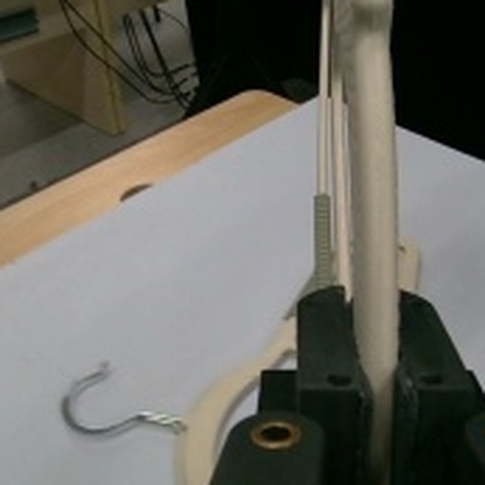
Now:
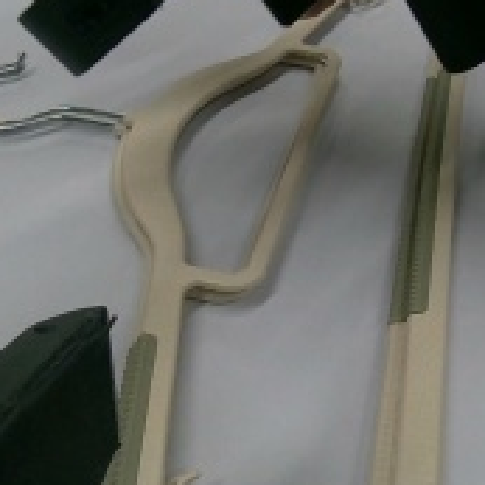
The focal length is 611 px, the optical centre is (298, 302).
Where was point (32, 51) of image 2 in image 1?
[111, 356]
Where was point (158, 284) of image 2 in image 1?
out of view
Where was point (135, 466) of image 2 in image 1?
out of view
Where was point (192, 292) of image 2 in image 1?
out of view
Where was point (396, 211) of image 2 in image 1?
out of view
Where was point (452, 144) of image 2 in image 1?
hidden
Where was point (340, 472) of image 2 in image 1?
out of view
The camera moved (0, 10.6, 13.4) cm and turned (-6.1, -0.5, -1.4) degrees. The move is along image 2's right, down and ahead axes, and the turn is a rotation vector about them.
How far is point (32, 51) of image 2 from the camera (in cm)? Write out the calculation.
In image 1: (111, 356)
Lens distortion: small
Without the rotation = (111, 356) rotated by (6.1, 0.5, 1.4) degrees = (117, 286)
Shift in y = 286 - 51 = 235 px
Pixels from centre = 286 - 302 = -16 px
Depth = (focal length × move down - pixels from centre × move ahead) / shift = (611 × 10.6 - (-16) × 13.4) / 235 = (6476.6 - (-214.4)) / 235 = 6691 / 235 = 28.5 cm
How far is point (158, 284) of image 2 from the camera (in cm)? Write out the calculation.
In image 1: out of view, so can't triangulate
Depth by eye ≈ 19.3 cm
